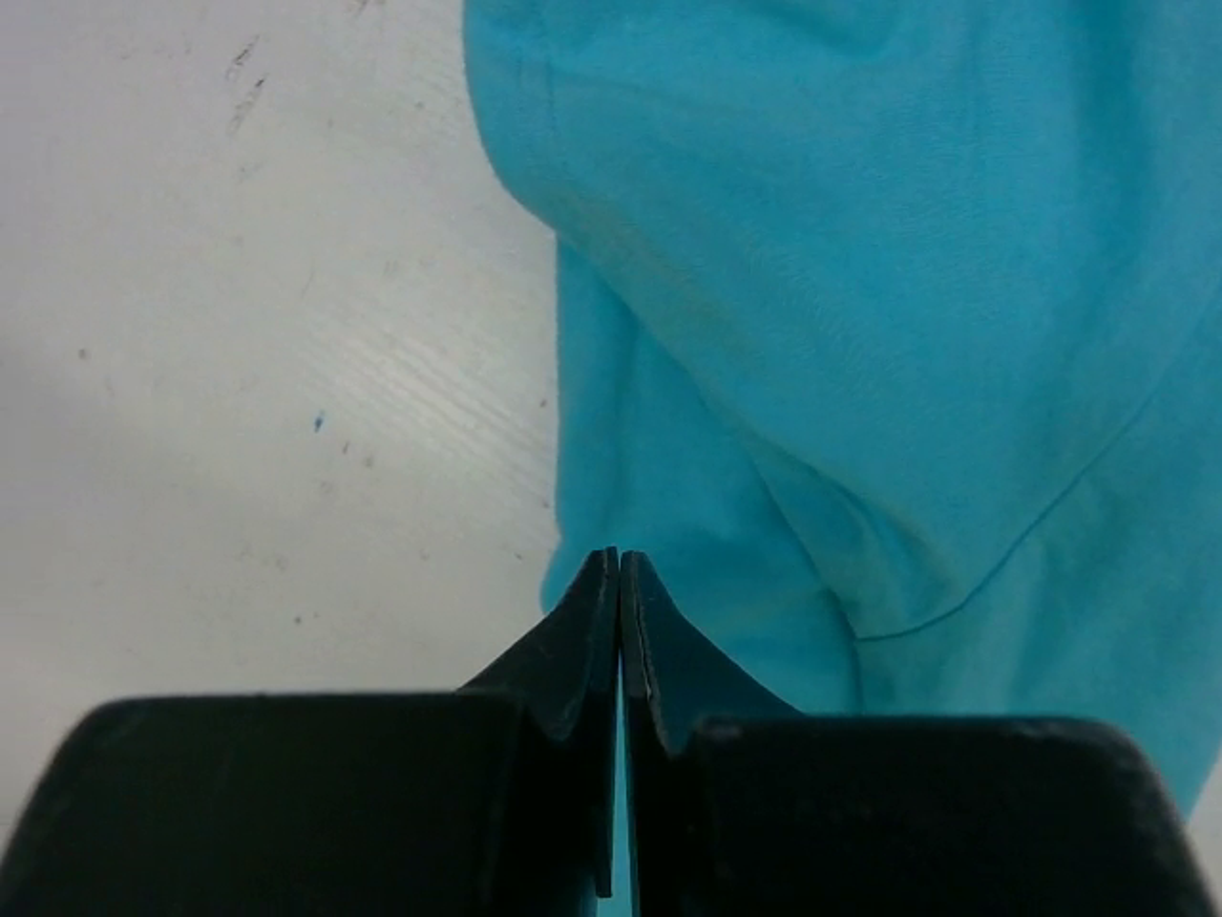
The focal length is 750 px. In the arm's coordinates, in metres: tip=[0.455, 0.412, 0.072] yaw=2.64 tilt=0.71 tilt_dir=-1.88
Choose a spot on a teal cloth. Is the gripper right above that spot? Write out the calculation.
Teal cloth: at (892, 249)
Where the gripper would land: (650, 505)
Error right in the picture ≈ 0.054 m
Error up in the picture ≈ 0.062 m
Picture right, in the arm's axes = (cos(yaw), sin(yaw)) = (cos(2.64), sin(2.64)) = (-0.877, 0.481)
Picture up, in the arm's axes = (-sin(yaw), cos(yaw)) = (-0.481, -0.877)
Move = error right × picture right + error up × picture up = 0.054 × (-0.877, 0.481) + 0.062 × (-0.481, -0.877) = (-0.077, -0.028) m
Target = tip + move = (0.455, 0.412) + (-0.077, -0.028) = (0.378, 0.384) m
Length of the move = √((-0.077)² + (-0.028)²) = 0.082 m
Lined up (within 0.02 m)? 0.082 ≥ 0.02, so no
